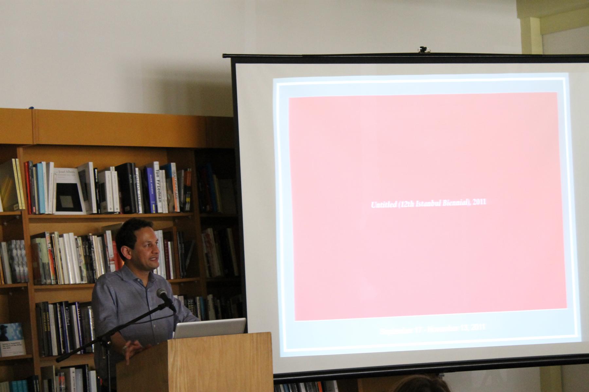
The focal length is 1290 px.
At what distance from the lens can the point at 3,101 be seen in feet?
23.6

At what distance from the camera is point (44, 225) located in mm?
7449

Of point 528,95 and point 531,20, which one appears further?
point 531,20

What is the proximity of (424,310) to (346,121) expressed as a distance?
109cm

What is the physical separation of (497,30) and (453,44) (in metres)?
0.53

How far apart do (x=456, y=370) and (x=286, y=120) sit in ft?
5.19

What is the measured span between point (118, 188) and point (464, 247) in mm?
2108

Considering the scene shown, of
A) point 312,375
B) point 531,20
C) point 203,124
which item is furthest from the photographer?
point 531,20

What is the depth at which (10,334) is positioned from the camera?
6926mm

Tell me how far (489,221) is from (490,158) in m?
0.35

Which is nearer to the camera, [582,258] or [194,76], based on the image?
[582,258]

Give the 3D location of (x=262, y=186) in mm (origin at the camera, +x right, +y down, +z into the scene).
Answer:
(-168, -52, 6785)

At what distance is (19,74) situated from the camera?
24.1 feet

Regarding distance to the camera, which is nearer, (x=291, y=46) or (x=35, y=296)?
(x=35, y=296)

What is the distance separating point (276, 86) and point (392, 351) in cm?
154

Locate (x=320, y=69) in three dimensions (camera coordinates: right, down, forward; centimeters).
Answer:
(14, -68, 693)

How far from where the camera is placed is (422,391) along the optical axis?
3033mm

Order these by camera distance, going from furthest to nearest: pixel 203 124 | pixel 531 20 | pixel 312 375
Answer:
pixel 531 20, pixel 203 124, pixel 312 375

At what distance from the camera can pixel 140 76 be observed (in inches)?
317

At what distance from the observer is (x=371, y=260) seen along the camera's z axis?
6824mm

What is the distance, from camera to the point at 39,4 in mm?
7461

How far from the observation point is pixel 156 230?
8.05 m

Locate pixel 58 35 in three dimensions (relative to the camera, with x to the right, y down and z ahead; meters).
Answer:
(-1.39, -0.94, 7.58)
